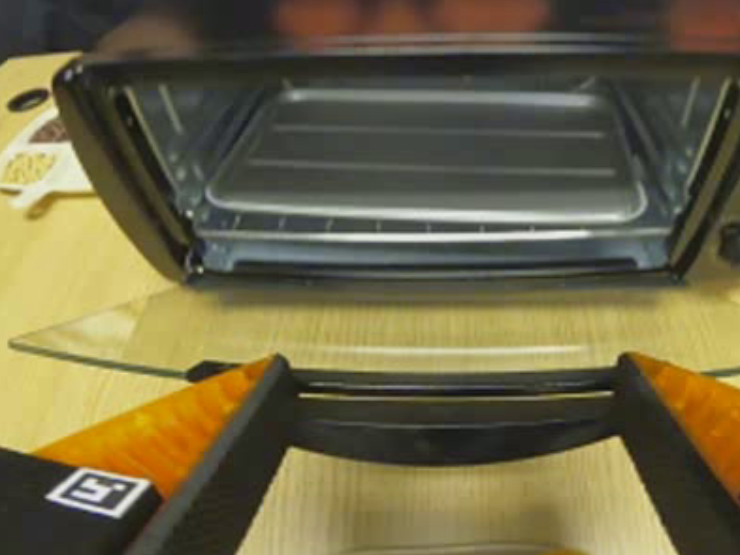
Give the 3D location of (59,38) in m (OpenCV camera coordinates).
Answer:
(-0.660, -0.455, 0.895)

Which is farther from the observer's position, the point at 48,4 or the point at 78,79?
the point at 48,4

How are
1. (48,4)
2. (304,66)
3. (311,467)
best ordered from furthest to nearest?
(48,4), (311,467), (304,66)

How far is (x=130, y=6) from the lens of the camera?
2.742 feet

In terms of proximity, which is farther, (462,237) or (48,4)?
(48,4)

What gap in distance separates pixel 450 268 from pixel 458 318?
0.121ft

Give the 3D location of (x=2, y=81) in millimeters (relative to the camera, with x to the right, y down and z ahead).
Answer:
(-592, -269, 655)

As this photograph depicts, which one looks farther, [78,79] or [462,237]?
[462,237]

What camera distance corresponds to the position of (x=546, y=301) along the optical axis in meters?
0.35

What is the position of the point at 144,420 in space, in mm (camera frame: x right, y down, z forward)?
(-56, 39, 123)

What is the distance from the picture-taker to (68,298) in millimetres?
369

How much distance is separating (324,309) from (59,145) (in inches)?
14.48

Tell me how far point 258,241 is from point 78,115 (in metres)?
0.14

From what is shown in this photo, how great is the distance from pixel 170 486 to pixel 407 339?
25.3 cm

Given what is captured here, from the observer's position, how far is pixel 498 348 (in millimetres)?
334

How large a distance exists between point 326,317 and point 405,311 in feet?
0.17

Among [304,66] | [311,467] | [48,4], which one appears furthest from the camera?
[48,4]

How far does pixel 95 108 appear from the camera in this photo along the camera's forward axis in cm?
22.8

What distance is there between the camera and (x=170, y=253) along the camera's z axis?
0.32m

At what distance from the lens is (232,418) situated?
0.422 feet

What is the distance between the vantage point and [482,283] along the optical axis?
342 mm

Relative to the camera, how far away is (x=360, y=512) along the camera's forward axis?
265 millimetres

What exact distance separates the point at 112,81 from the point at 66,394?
21.4 centimetres
